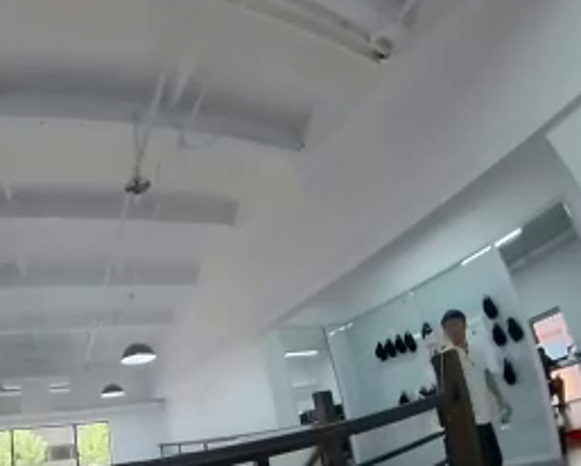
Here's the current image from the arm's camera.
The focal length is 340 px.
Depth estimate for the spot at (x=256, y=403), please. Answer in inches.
168.2 inches.
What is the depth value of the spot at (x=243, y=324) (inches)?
173.2 inches.
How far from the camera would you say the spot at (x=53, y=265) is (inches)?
160.2 inches.
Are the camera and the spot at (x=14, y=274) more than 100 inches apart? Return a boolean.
True
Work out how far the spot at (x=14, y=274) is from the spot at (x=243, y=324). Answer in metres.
3.382 metres.
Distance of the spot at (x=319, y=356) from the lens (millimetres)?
5251 millimetres.
